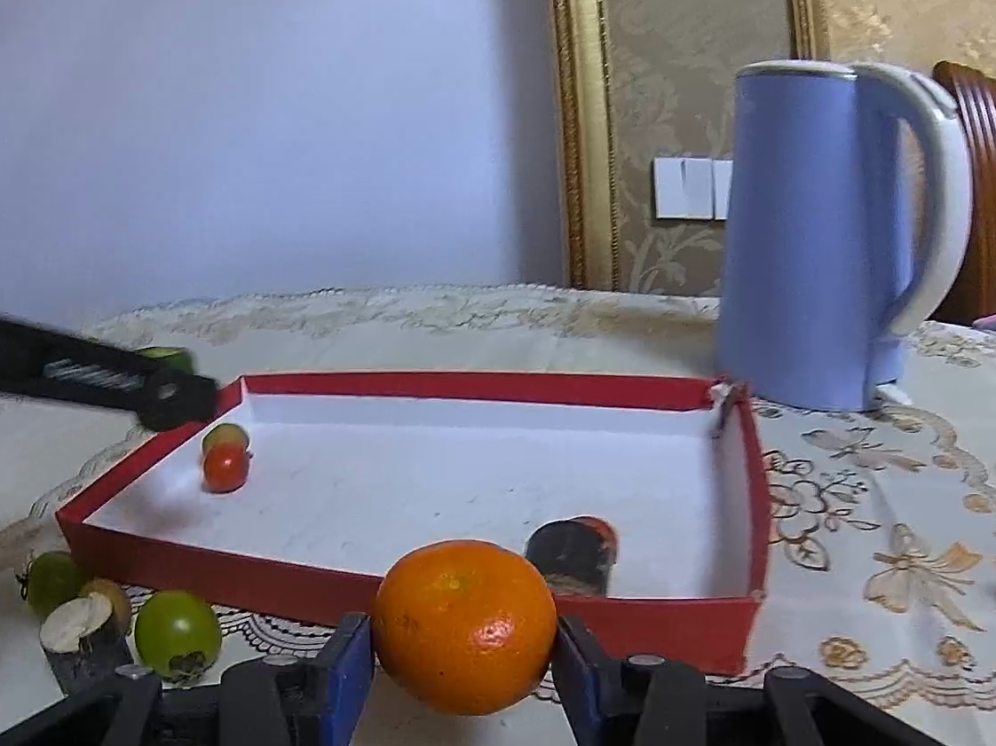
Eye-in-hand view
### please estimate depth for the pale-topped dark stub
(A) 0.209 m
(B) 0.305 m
A

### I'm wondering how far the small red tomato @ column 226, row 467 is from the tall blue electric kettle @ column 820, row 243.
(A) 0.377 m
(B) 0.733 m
A

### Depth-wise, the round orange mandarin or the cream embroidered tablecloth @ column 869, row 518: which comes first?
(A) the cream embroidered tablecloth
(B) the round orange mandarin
B

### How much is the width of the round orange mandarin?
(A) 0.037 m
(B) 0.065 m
A

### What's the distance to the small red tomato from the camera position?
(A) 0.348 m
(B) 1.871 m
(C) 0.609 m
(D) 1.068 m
A

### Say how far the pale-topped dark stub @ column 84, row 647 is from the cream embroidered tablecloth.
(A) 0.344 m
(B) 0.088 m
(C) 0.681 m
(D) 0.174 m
A

